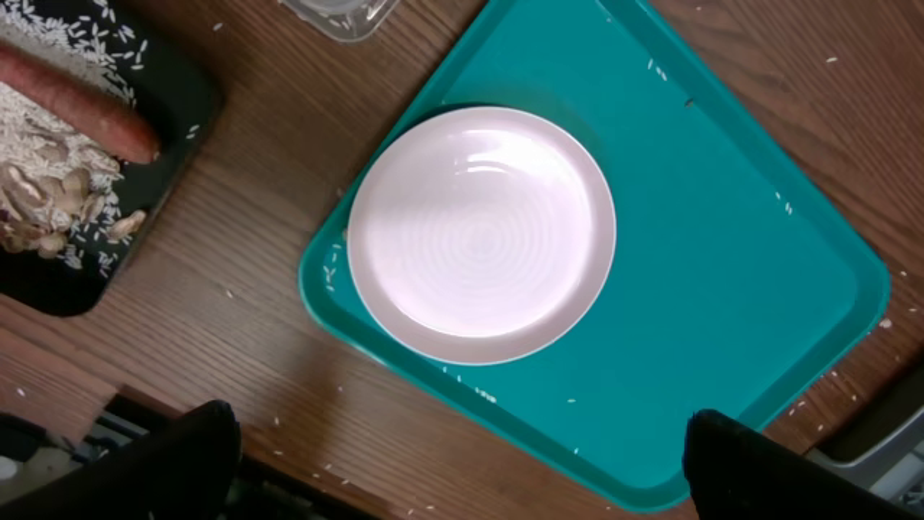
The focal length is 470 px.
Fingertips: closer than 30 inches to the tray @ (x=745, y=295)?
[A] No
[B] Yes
B

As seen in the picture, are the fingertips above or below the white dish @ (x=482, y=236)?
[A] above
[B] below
B

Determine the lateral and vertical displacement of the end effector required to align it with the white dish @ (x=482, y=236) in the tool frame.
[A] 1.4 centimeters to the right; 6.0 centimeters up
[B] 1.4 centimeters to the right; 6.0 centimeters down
B

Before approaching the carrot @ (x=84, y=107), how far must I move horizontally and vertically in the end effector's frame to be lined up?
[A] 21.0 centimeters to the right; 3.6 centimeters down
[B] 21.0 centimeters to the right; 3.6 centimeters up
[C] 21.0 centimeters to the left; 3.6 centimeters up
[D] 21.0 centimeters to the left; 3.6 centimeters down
C

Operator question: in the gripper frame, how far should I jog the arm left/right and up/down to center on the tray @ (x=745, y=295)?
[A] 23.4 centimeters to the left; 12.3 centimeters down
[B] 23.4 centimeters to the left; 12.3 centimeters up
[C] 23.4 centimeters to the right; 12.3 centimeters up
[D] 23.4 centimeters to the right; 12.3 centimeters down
D

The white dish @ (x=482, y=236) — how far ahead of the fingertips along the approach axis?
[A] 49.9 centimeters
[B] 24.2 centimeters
B

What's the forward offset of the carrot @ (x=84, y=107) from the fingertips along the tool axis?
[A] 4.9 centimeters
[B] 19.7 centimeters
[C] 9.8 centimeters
B

